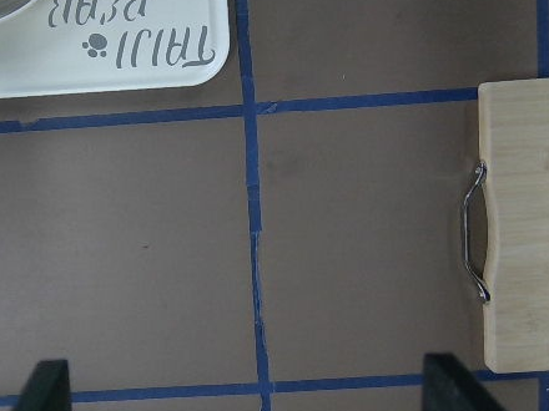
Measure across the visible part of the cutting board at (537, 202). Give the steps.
Physical span ≈ 23.6 cm
Edge pixels: (537, 80), (537, 369)
Span in the image = 369 - 80 = 289 px
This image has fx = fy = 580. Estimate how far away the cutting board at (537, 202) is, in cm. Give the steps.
Distance from the camera = focal length × physical span / span in the image = 580 × 23.6 / 289 = 47.4 cm
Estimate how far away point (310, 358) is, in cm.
49.4
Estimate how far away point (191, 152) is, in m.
0.480
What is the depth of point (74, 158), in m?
0.483
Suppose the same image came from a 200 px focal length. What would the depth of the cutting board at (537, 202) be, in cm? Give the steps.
Distance from the camera = focal length × physical span / span in the image = 200 × 23.6 / 289 = 16.3 cm
